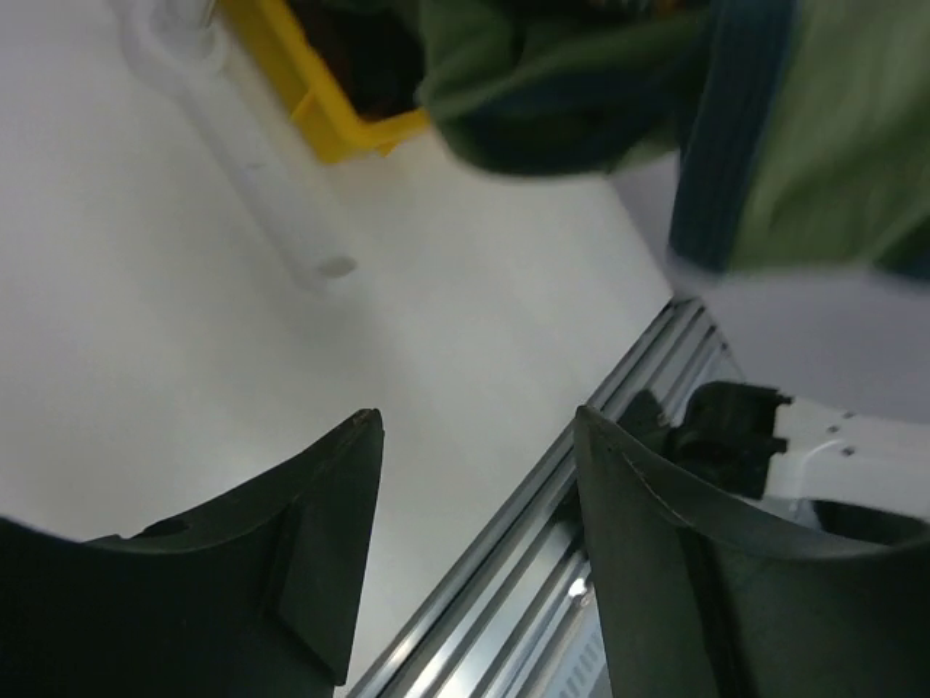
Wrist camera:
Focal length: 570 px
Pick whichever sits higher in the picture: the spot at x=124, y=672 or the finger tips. the finger tips
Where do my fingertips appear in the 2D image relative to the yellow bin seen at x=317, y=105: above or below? below
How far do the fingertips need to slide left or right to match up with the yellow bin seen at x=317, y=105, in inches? left by 4.2 in
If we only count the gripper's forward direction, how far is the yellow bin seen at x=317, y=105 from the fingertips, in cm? 28.6 cm
